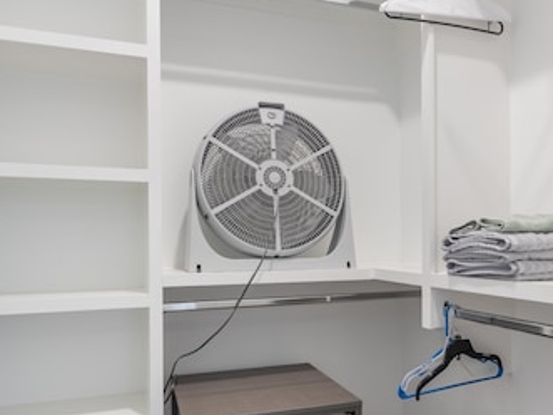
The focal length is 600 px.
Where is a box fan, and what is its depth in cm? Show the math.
Position in the image: (268, 196)
Endpoints: (206, 136), (348, 266)
Span in pixels = sqrt((348 - 206)^2 + (266 - 136)^2) = 193 px
Physical span ≈ 60.7 cm
Distance = focal length * physical span / span in pixels = 600 * 60.7 / 193 = 188.7 cm
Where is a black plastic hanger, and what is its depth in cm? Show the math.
Position in the image: (448, 358)
Endpoints: (416, 387), (492, 353)
Span in pixels = sqrt((492 - 416)^2 + (387 - 353)^2) = 83 px
Physical span ≈ 24.5 cm
Distance = focal length * physical span / span in pixels = 600 * 24.5 / 83 = 177.1 cm
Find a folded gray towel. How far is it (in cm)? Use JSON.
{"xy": [528, 238], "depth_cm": 140.5}
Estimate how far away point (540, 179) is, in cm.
174.6
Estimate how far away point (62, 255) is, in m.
1.898
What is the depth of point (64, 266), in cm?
189.9
